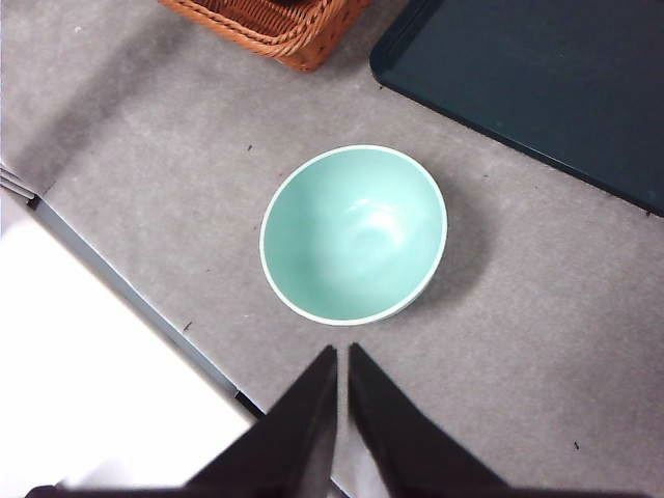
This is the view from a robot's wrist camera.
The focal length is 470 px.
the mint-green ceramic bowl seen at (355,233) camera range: 34.5 cm
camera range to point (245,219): 38.2 cm
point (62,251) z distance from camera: 42.7 cm
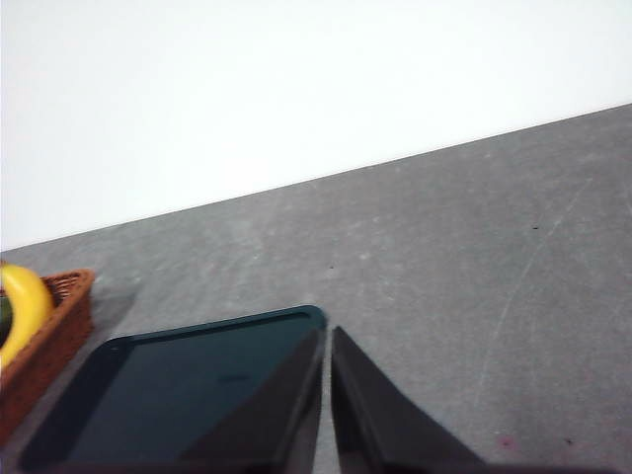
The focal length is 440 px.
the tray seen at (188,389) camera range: 40.6 cm
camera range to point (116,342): 50.2 cm
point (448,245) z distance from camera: 48.8 cm
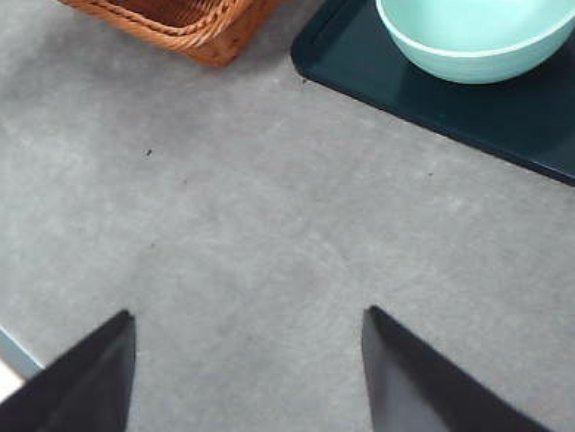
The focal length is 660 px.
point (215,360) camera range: 38.0 cm
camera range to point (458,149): 40.5 cm
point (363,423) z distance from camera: 34.4 cm
